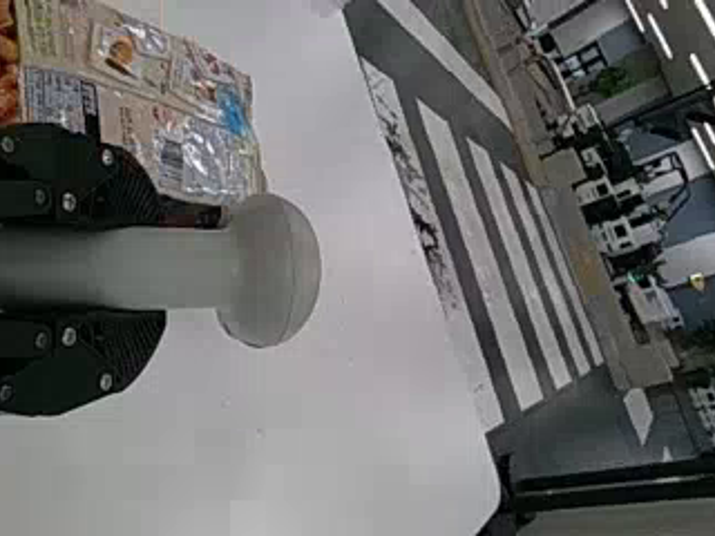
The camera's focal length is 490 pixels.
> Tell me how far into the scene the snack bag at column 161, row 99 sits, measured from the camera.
About 0.29 metres from the camera.
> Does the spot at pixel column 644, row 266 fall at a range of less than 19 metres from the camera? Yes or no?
yes
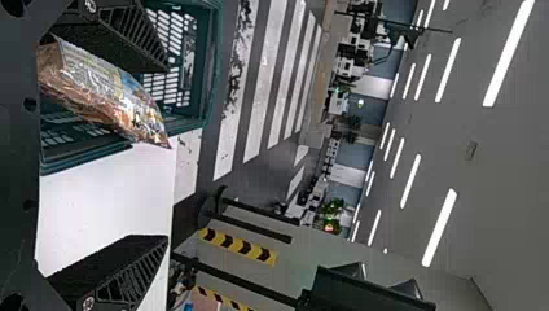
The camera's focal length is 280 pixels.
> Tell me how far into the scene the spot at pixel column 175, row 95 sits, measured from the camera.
About 0.50 metres from the camera.
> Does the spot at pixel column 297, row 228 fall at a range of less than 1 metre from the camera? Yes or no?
no
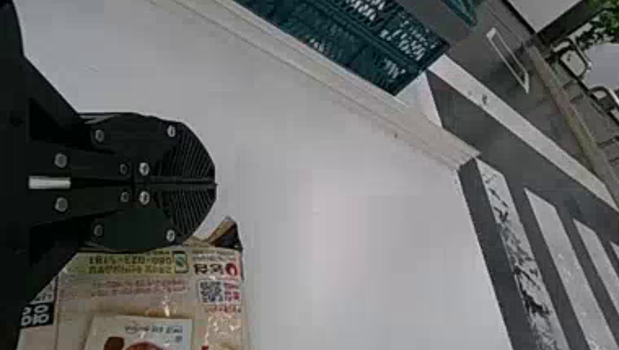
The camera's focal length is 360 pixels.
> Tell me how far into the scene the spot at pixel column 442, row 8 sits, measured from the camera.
About 0.41 metres from the camera.
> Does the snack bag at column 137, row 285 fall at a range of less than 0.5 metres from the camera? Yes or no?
yes
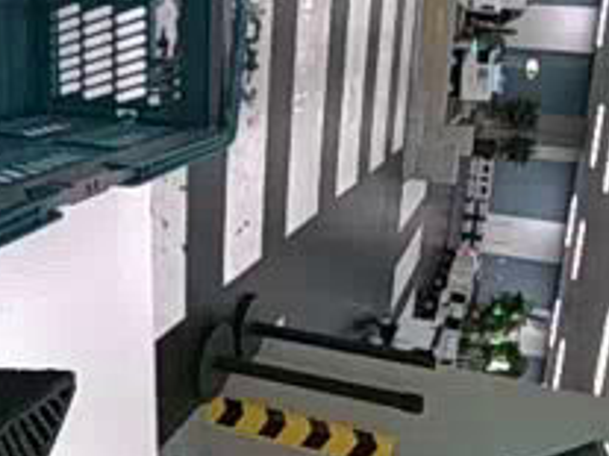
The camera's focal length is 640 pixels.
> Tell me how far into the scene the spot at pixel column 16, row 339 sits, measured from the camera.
About 0.50 metres from the camera.
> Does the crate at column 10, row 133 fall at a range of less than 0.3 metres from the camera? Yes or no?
no
